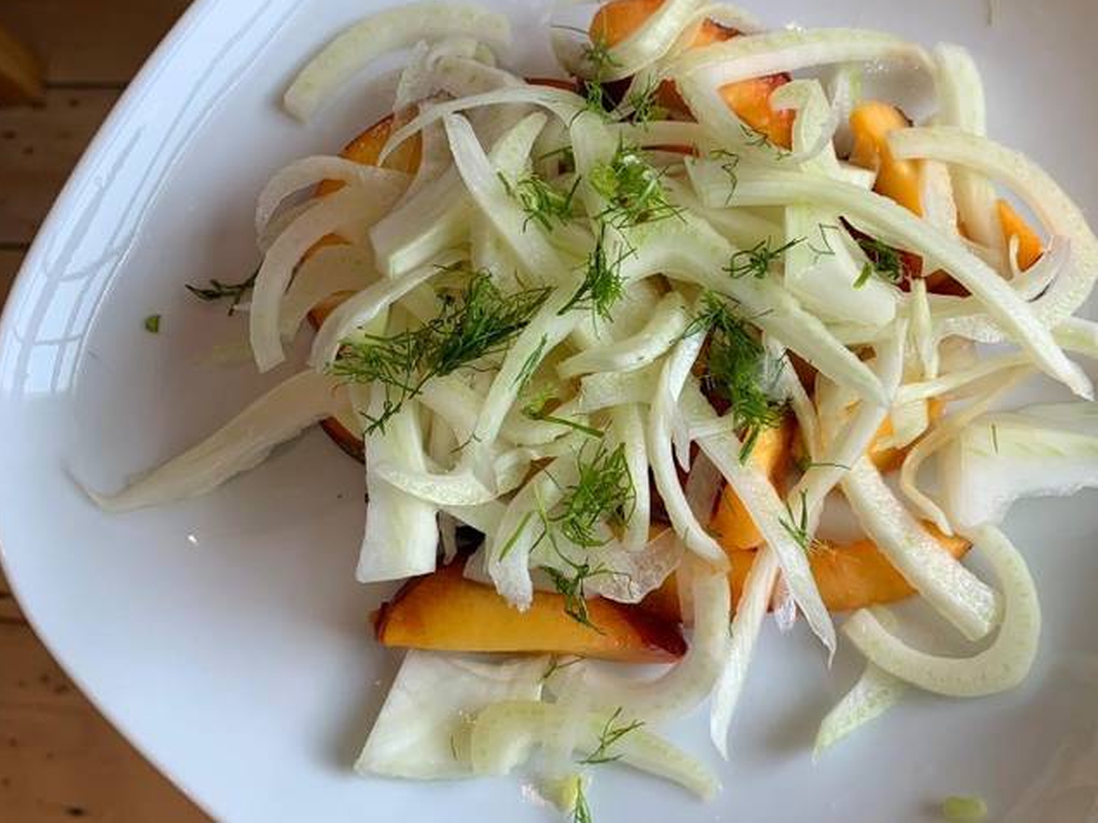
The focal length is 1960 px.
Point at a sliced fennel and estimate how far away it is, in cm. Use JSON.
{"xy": [535, 718], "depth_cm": 36.9}
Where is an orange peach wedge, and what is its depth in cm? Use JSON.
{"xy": [832, 574], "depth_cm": 37.4}
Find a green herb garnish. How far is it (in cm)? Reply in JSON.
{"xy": [438, 343], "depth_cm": 35.8}
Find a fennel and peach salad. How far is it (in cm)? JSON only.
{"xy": [664, 374], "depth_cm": 35.4}
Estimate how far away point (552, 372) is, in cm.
36.2
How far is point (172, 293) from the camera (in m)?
0.390
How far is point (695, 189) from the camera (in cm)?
36.0
